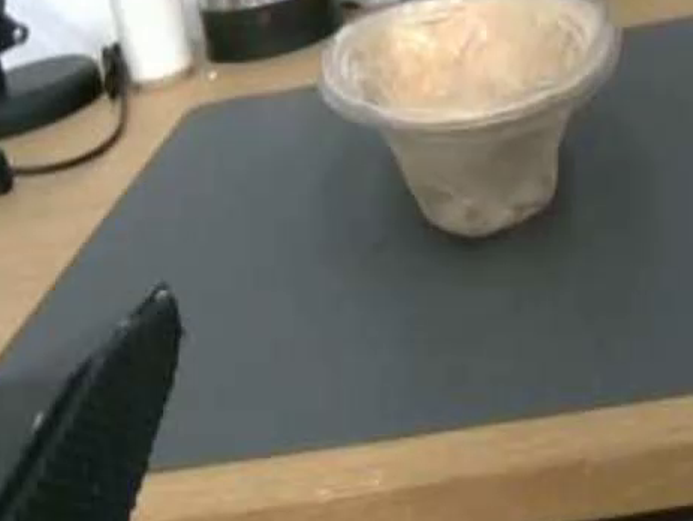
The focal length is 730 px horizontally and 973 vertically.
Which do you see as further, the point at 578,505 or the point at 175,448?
the point at 175,448

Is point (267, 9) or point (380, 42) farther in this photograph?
point (267, 9)

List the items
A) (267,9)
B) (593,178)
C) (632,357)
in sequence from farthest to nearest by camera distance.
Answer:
(267,9) → (593,178) → (632,357)

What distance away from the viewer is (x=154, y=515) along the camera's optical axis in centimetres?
23.4

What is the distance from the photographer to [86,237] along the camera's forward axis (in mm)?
456

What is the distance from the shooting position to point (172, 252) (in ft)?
1.333

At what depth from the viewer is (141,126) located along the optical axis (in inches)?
25.03

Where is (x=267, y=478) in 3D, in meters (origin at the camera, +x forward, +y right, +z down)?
(0.237, -0.025, 0.052)

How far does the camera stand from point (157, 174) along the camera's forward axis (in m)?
0.521

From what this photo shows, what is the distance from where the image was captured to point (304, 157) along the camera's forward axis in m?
0.483

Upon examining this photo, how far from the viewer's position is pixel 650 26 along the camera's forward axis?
0.572 metres

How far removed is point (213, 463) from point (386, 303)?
3.84 inches

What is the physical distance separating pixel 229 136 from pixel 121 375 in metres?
0.473

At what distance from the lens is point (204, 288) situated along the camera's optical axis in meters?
0.365

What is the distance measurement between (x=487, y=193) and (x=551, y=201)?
0.182 feet

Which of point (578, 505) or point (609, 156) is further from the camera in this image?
point (609, 156)

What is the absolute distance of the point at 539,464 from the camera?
21.3 cm

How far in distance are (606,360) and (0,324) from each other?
295mm

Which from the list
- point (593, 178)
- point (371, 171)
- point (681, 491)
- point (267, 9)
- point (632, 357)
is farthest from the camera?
point (267, 9)

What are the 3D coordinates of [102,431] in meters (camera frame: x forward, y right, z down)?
(0.092, -0.029, 0.015)

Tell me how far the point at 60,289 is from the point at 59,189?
0.518 feet

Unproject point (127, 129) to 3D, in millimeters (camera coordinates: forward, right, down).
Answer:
(636, -185, -85)

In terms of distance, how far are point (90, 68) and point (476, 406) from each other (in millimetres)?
607
